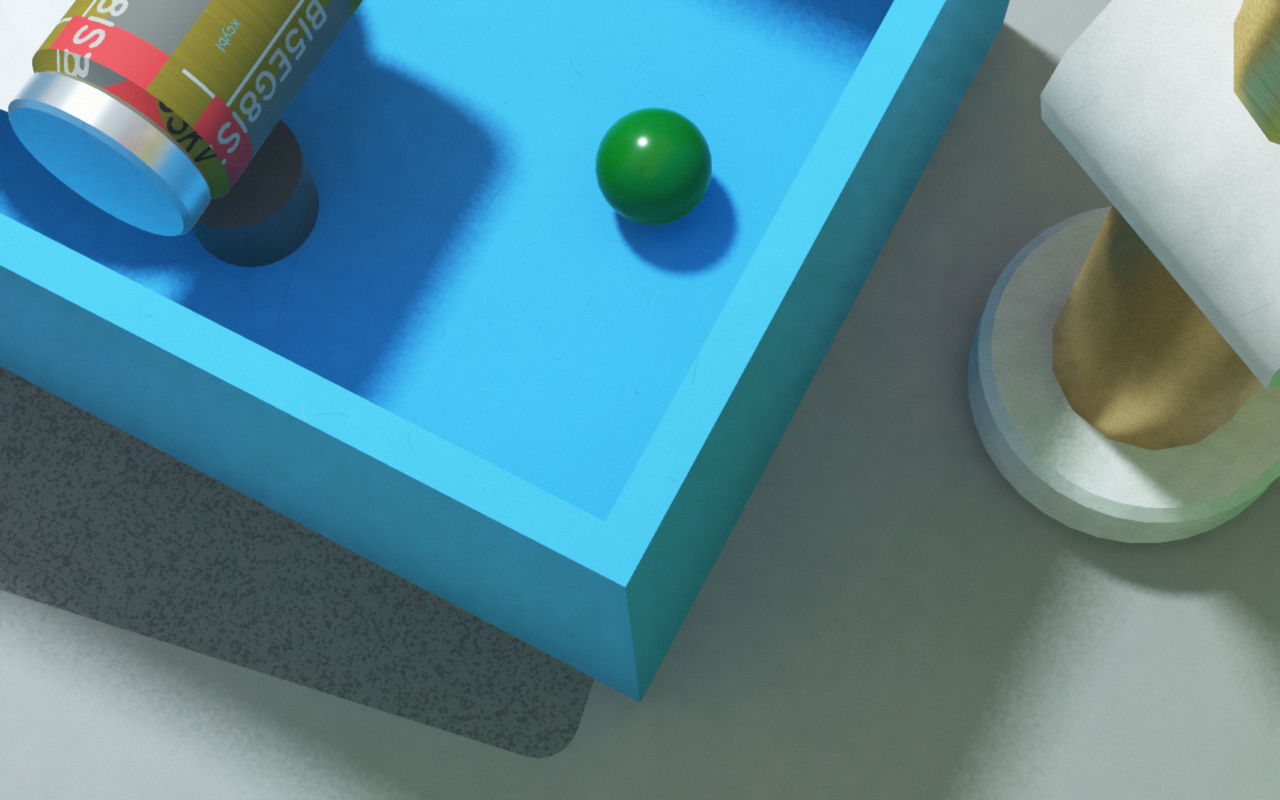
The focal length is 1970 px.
**The ball at (653, 166) is how far from the camera, in centimeters? Digits only.**
70.0

**How do the point at (420, 86) and the point at (161, 52) compare, which is closer to the camera?**
point at (161, 52)

**What is the direct line distance between the point at (1043, 645) and the jar at (167, 97), in centimeters? Digits only.**
34.6

**Q: distance between the ball at (653, 166) and the point at (161, 52), in centimeters? Digits only.**
17.8

**how far away is the jar at (167, 97) from the camera in this shot
[centimeters] Digits only.**
61.3

**please estimate depth for the point at (1037, 661)
[centimeters] Digits only.**
68.3

**At what distance from the camera does the point at (1213, 665) appear, in centimeters? Digits only.**
68.1

**For this image, determine the depth of the point at (1170, 447). [centimeters] Digits only.**
67.0

